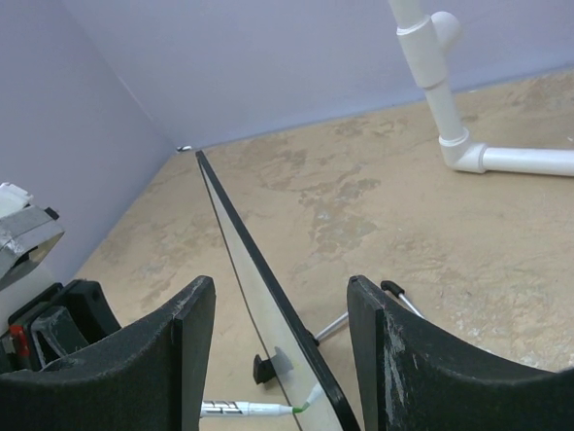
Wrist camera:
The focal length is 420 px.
> Determine whether the marker near (213, 408) is positioned to the right of the gripper in the frame.
No.
> if the hand moves 2 cm straight ahead, does it still fall short of the marker near (213, 408)
Yes.
